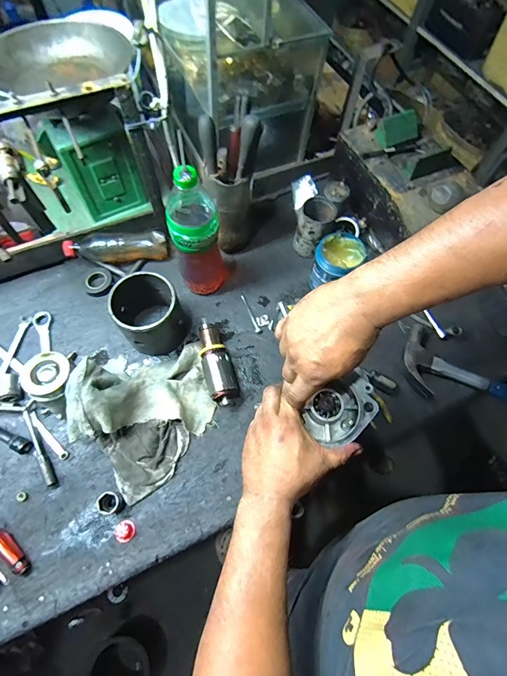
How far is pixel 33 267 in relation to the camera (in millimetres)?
720

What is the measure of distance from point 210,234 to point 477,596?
509 millimetres

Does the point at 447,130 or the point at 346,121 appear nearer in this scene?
the point at 346,121

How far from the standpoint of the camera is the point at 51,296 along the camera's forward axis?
0.708 metres

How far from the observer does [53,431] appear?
60.1 centimetres

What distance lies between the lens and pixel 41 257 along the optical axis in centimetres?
71.7

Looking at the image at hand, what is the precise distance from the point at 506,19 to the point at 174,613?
2.270 meters

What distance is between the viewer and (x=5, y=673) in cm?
106.8

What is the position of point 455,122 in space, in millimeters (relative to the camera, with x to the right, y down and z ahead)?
(822, -877, 1461)

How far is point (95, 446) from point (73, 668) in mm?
988

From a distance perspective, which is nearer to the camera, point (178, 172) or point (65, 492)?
point (178, 172)

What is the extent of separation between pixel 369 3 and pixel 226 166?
187.2cm

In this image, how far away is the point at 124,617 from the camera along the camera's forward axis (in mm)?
1164

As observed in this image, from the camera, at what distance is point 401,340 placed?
0.671 m

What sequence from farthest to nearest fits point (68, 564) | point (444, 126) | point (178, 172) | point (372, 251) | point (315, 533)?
point (444, 126), point (315, 533), point (372, 251), point (68, 564), point (178, 172)

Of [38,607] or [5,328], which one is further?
[5,328]

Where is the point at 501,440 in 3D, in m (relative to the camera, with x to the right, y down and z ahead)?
(0.958, 0.398, 1.391)

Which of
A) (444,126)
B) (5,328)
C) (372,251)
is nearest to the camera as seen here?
(5,328)

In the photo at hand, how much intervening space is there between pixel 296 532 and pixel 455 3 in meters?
1.949

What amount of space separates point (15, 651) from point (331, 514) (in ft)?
3.577

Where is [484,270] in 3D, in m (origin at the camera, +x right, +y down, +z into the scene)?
(0.184, -0.053, 0.286)

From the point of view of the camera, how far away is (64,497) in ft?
1.876

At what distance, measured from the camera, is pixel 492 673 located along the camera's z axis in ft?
0.650
